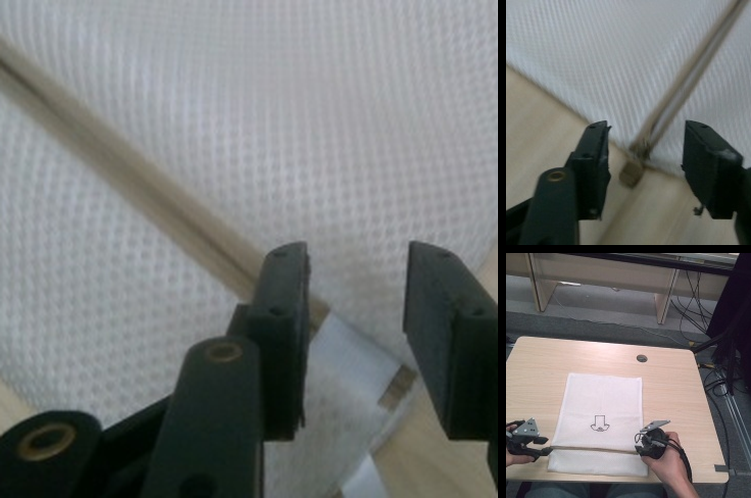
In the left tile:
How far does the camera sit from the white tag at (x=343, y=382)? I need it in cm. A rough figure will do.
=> 12 centimeters
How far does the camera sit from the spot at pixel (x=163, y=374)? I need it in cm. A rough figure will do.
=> 10 centimeters
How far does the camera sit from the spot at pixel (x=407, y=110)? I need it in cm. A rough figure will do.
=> 15 centimeters
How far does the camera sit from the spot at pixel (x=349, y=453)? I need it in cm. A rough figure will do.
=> 11 centimeters
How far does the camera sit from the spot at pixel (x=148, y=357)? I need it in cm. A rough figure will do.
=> 10 centimeters
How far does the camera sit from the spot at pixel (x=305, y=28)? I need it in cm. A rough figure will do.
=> 17 centimeters
